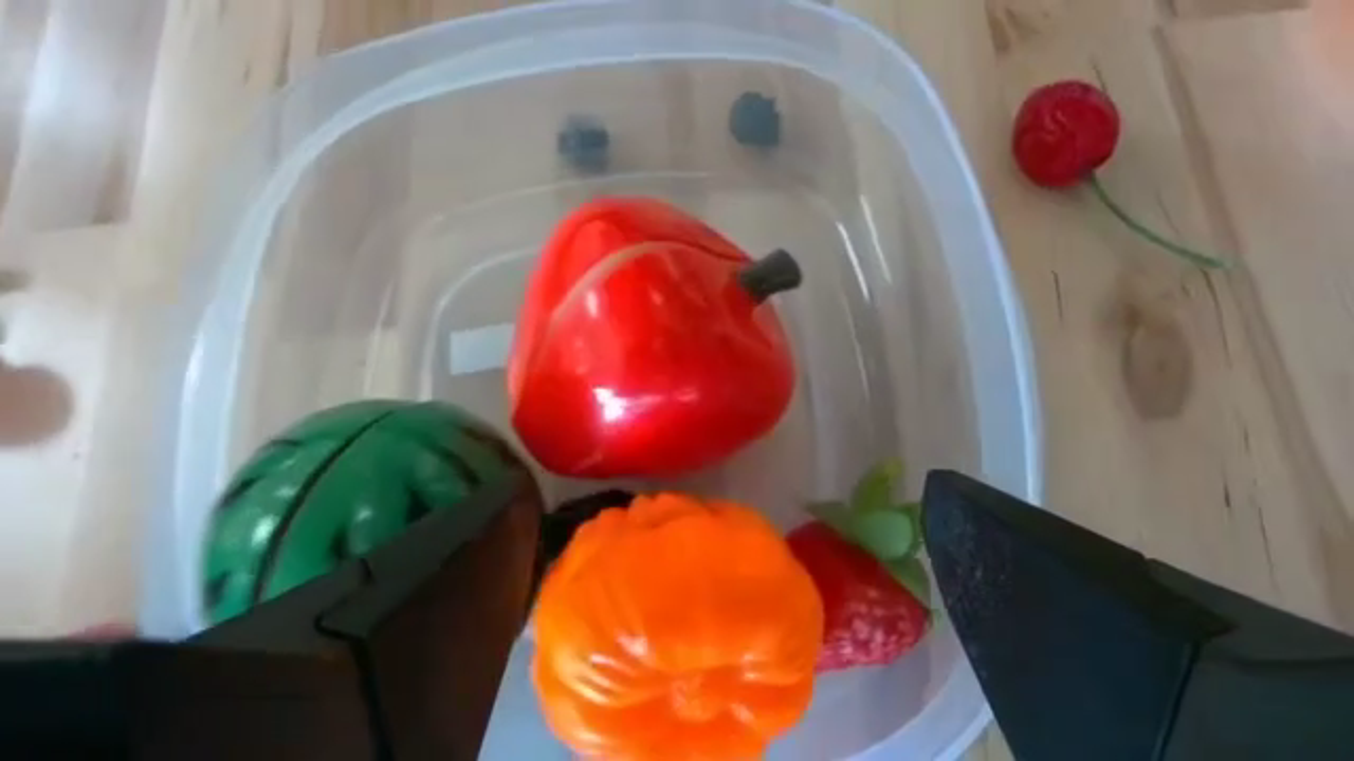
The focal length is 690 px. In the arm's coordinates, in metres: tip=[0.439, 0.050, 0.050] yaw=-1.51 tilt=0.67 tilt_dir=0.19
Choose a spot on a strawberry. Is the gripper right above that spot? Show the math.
Strawberry: pixel (868, 595)
Going straight down, the gripper lands at: (746, 507)
Offset right in the picture ≈ 0.022 m
Offset up in the picture ≈ -0.013 m
Picture right, in the arm's axes = (cos(yaw), sin(yaw)) = (cos(-1.51), sin(-1.51)) = (0.061, -0.998)
Picture up, in the arm's axes = (-sin(yaw), cos(yaw)) = (0.998, 0.061)
Move = offset right × picture right + offset up × picture up = 0.022 × (0.061, -0.998) + (-0.013) × (0.998, 0.061) = (-0.012, -0.023) m
New position = tip + move = (0.439, 0.050) + (-0.012, -0.023) = (0.427, 0.027) m
Distance to move = √((-0.012)² + (-0.023)²) = 0.026 m
Lined up (within 0.02 m)? 0.026 ≥ 0.02, so no
